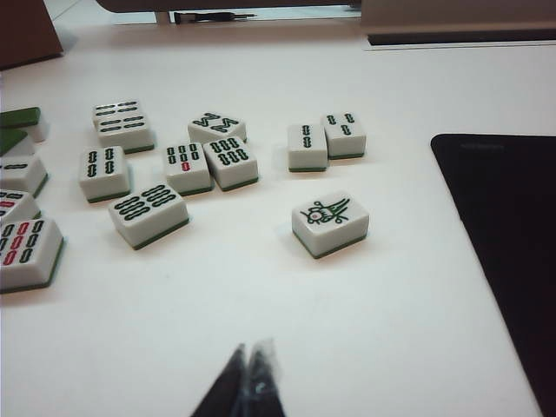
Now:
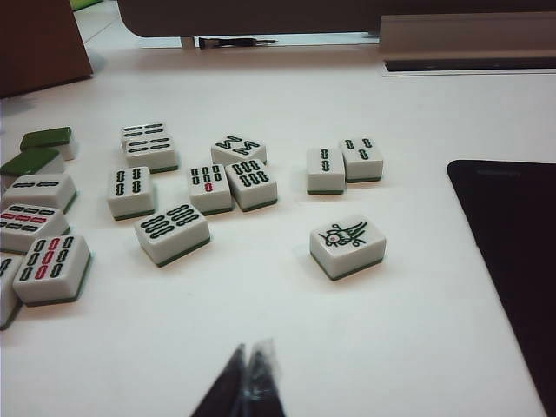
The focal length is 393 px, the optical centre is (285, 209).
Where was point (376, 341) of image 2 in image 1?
[360, 318]
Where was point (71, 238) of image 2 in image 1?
[41, 222]
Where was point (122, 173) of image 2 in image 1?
[94, 153]
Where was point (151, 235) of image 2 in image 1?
[126, 217]
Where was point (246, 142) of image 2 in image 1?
[224, 120]
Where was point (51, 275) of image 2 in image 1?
[21, 261]
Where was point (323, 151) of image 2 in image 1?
[304, 127]
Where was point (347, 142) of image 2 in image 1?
[328, 117]
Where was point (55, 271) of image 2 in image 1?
[24, 256]
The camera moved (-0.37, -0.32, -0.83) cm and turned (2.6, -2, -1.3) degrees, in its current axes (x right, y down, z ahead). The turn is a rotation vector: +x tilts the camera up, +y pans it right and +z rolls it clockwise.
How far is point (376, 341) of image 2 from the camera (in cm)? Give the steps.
Same point in image 1: (360, 318)
Lens distortion: small
Corrected for the turn = (360, 318) rotated by (-2.6, 2, 1.3) degrees = (373, 340)
Parallax in x = 373 − 376 = -3 px, too small to triangulate
Estimated depth ≈ 23.0 cm
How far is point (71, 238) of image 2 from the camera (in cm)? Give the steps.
Same point in image 1: (41, 222)
Lens distortion: small
Corrected for the turn = (41, 222) rotated by (-2.6, 2, 1.3) degrees = (59, 234)
Parallax in x = 59 − 71 = -12 px
Pixels from centre = 59 − 285 = -226 px
Depth = (focal length × move right − pixels from centre × move ahead) / parallax = (393 × (-0.37) − (-226) × (-0.83)) / (-12) = (-145.41 − 187.58) / (-12) = -332.99 / (-12) = 27.7 cm
